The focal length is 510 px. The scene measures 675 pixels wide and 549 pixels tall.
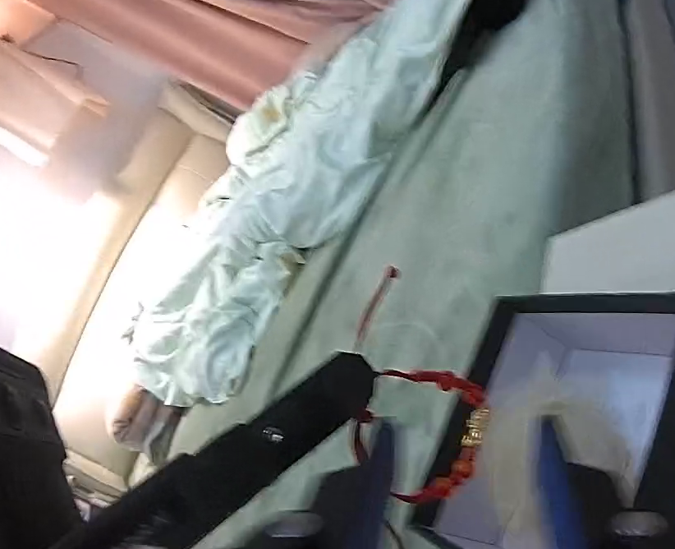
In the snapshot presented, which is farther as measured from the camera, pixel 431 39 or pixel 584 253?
pixel 431 39

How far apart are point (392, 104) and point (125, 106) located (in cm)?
214.5

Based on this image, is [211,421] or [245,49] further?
[245,49]

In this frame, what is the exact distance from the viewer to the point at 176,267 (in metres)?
1.368

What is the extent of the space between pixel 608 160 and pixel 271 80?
2.025 metres

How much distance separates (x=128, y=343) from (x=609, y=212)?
1.362m

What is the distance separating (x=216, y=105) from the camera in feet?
8.107

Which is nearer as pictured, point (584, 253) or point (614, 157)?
point (584, 253)

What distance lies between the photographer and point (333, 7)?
1763 millimetres

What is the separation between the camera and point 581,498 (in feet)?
0.258

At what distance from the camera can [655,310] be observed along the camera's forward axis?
0.152 m

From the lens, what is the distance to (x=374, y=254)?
1.922 feet

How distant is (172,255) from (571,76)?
1.286 metres

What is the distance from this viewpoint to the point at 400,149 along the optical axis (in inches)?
27.25

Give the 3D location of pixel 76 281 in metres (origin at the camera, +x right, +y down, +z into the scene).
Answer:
(-1.185, 0.014, 2.052)

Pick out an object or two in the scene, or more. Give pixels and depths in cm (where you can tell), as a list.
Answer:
- bracelet [463,434]
- bed [447,204]: 48.7 cm
- box [619,343]: 20.0 cm

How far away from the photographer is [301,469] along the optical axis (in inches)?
18.37

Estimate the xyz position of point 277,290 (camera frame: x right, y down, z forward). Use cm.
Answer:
(-10.7, 2.7, 89.9)
